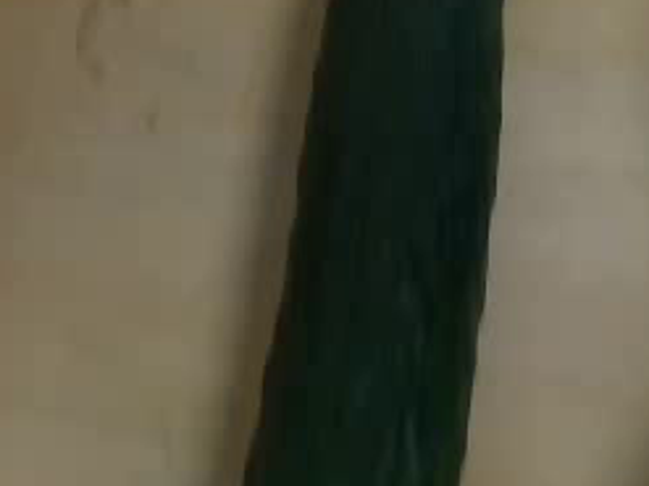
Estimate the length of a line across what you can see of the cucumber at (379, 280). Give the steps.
Physical size ~ 3.8 cm
Endpoints: (287, 265), (481, 297)
Size in pixels = sqrt((481 - 287)**2 + (297 - 265)**2) = 197 px
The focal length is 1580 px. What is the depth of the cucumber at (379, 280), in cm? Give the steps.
Depth = focal length * physical size / size in pixels = 1580 * 3.8 / 197 = 30.5 cm
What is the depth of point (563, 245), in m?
0.34
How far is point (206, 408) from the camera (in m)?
0.33
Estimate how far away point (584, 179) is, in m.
0.34
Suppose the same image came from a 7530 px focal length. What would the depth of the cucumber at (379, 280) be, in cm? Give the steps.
Depth = focal length * physical size / size in pixels = 7530 * 3.8 / 197 = 145.2 cm
